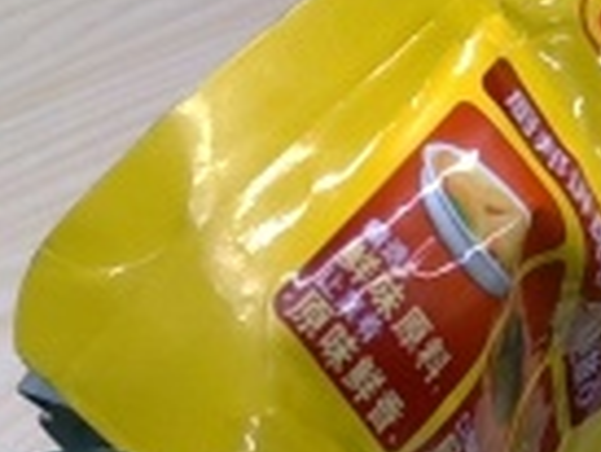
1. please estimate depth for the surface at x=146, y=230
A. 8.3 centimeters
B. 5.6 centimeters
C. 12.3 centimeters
A. 8.3 centimeters
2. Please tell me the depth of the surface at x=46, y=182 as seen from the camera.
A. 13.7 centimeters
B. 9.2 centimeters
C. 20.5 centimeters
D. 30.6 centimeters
D. 30.6 centimeters
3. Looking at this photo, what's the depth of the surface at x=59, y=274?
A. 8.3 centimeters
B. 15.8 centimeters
A. 8.3 centimeters
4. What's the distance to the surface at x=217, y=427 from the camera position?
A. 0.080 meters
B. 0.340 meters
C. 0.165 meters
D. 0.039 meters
A. 0.080 meters
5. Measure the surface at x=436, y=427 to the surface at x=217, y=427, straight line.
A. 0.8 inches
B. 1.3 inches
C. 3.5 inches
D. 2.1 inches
A. 0.8 inches
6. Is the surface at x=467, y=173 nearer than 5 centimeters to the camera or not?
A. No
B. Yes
A. No
